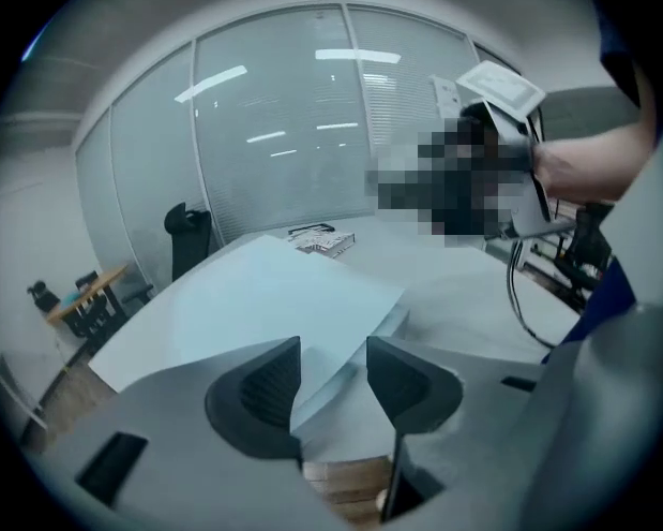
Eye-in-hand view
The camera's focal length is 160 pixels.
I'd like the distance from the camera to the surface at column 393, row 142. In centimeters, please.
The surface at column 393, row 142 sits about 80.7 centimeters away.

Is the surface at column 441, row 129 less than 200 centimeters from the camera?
Yes

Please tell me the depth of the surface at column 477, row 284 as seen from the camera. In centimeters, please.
That's 27.3 centimeters.

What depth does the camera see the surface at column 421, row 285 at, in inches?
Somewhere near 12.0 inches.

